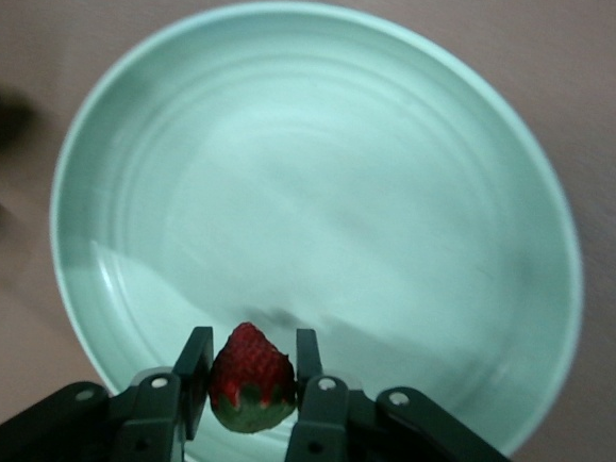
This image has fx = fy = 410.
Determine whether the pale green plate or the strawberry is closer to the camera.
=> the strawberry
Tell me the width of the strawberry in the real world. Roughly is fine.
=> 3 centimeters
